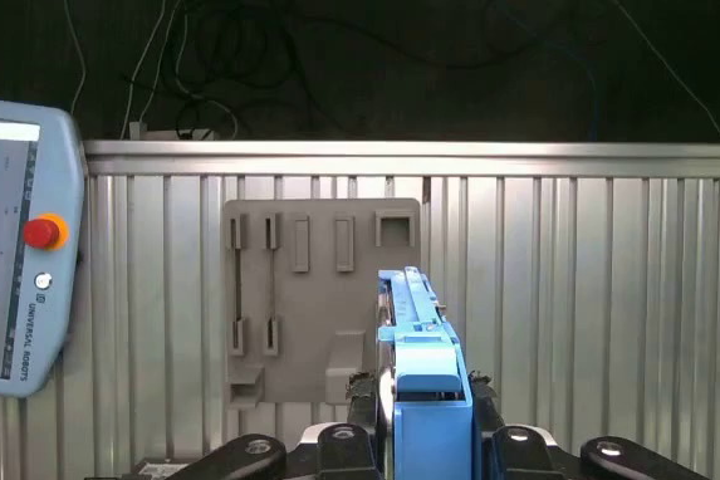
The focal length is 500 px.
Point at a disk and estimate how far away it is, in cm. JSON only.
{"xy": [417, 371], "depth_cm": 13.7}
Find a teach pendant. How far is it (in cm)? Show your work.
Position in the image: (21, 253)
Opposite edges: (34, 106), (34, 391)
Size in the image = 391 - 106 = 285 px
Real size ≈ 28.6 cm
Distance from the camera = focal length · real size / size in the image = 500 · 28.6 / 285 = 50.2 cm
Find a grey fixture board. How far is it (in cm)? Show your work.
Position in the image: (324, 302)
Opposite edges: (321, 200), (324, 403)
Size in the image = √((324 - 321)² + (403 - 200)²) = 203 px
Real size ≈ 21.6 cm
Distance from the camera = focal length · real size / size in the image = 500 · 21.6 / 203 = 53.2 cm
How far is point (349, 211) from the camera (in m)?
0.521
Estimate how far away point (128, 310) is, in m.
0.531
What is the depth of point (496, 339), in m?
0.537
